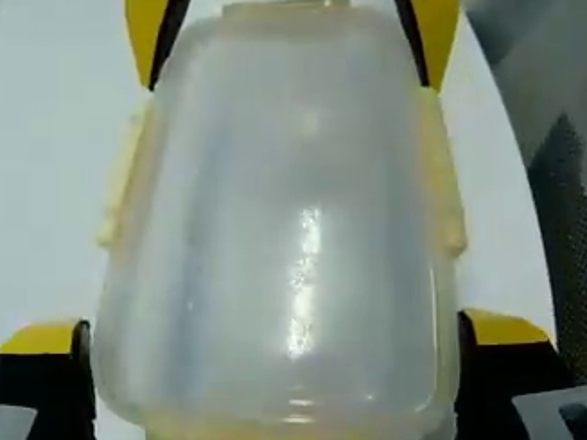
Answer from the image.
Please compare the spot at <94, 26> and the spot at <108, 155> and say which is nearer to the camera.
spot at <108, 155>
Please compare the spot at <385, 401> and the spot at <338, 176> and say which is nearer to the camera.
spot at <385, 401>
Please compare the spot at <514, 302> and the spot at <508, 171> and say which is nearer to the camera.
spot at <514, 302>
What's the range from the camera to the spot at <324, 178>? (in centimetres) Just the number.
18
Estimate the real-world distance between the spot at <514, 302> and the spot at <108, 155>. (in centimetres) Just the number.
25
